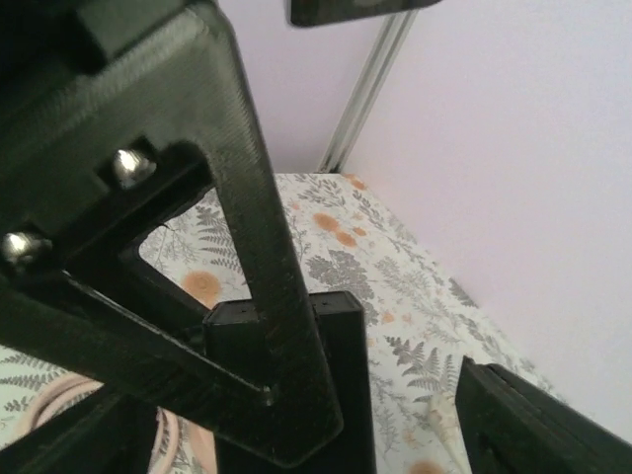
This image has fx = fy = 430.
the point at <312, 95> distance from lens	27 inches
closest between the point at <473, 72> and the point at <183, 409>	the point at <183, 409>
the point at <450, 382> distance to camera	19 inches
